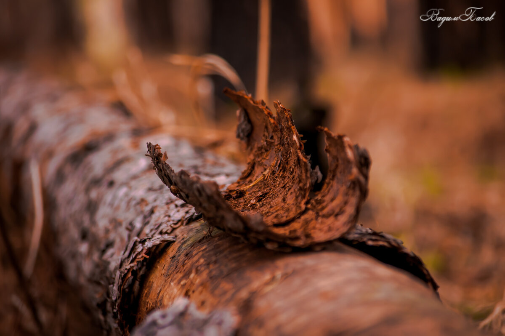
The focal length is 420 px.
What is the distance between the camera and the spot at pixel column 251, row 168? Answer: 25.8 centimeters
Please report the distance between the lens and the dry grass blade located at column 36, row 219. Answer: 33.9 centimeters
distance camera the spot at pixel column 14, row 214 Answer: 44.2 centimeters
Work out how far the spot at pixel column 39, row 172 is from the camera's viewpoint. Answer: 38.8 centimeters
How far apart are the dry grass blade located at column 36, row 219 and the spot at pixel column 39, row 172 in real space, point to point? Answer: 6.6 centimeters
Distance of the spot at pixel column 213, row 254 from the lens? Answer: 20.4 centimeters
Give an estimate of the distance between the spot at pixel column 14, row 214 and the spot at pixel column 213, row 254. Answer: 33.1 centimeters
